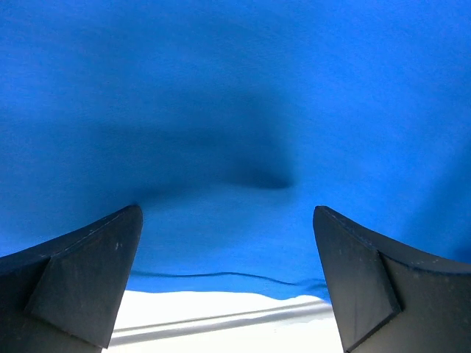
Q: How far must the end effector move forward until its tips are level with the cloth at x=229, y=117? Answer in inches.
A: Roughly 1.2 in.
